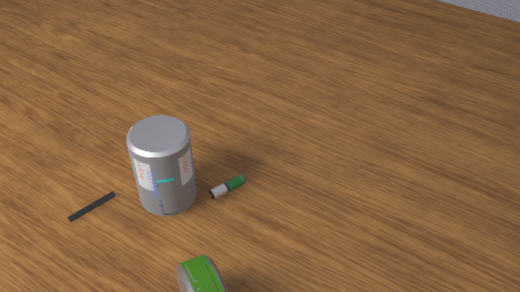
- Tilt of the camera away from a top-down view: 48 deg
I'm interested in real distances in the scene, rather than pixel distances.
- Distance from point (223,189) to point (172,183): 83 millimetres
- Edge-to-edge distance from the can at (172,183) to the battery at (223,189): 16 millimetres
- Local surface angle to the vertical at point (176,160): 0 deg
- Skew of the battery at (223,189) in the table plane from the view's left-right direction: 37 deg
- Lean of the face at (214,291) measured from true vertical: 64 deg
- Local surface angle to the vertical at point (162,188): 0 deg
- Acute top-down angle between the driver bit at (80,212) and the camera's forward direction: 45 deg
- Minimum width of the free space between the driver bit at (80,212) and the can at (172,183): 33 millimetres
